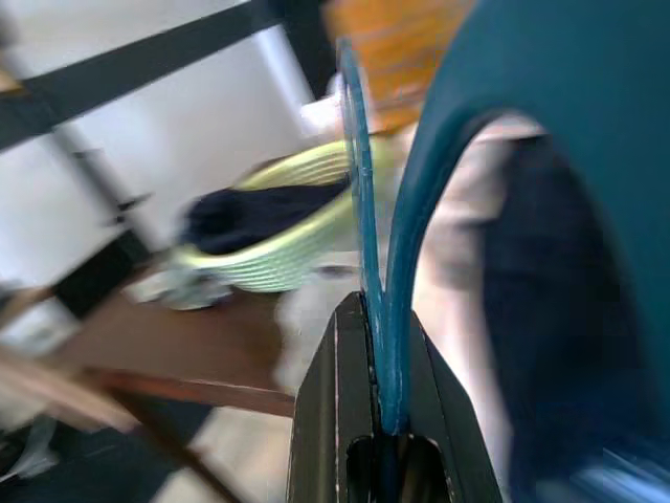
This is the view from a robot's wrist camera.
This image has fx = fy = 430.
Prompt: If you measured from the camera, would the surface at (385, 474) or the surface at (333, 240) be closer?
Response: The surface at (385, 474)

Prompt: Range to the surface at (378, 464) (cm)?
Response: ~6.8 centimetres

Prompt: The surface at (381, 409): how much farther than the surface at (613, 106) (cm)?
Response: ~2.6 centimetres

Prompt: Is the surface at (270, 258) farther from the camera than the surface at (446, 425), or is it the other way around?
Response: The surface at (270, 258)

